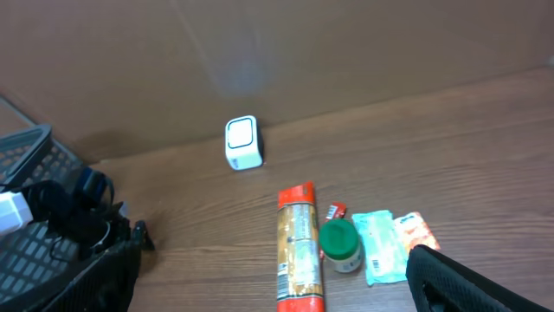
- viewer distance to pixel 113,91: 809 millimeters
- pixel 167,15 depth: 636 millimeters
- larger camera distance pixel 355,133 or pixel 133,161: pixel 133,161
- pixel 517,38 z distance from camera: 616 millimeters
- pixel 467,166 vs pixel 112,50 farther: pixel 112,50
